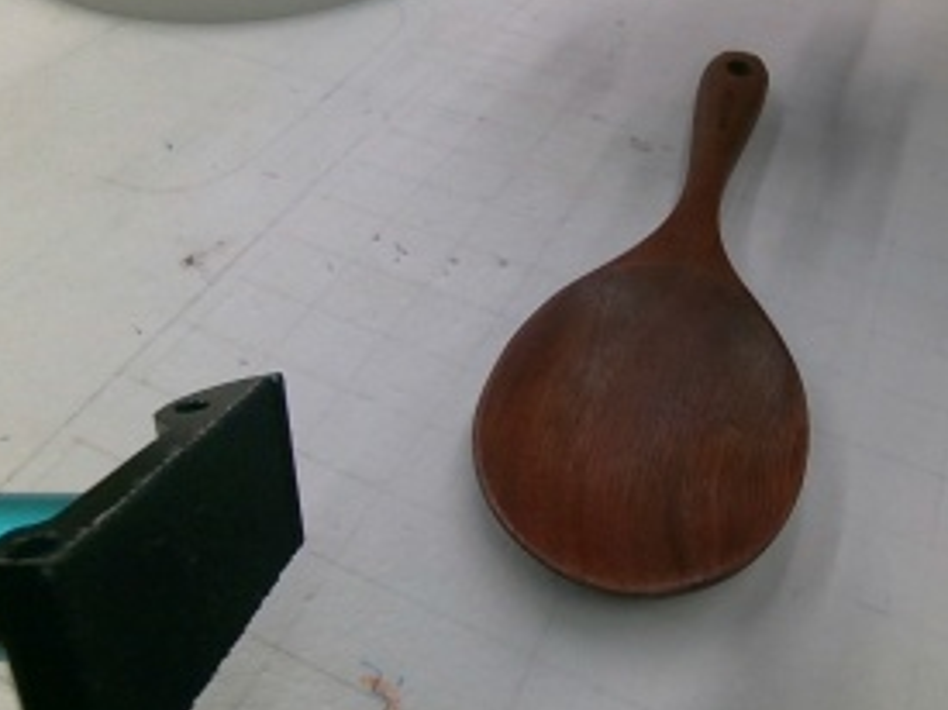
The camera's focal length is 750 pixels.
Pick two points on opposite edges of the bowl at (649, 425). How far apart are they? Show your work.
Real size ~ 6.7 cm
Edges: (593, 270), (809, 424)
Size in pixels = sqrt((809 - 593)**2 + (424 - 270)**2) = 265 px
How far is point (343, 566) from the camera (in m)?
0.158
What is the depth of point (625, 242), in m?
0.226
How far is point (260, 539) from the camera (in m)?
0.087
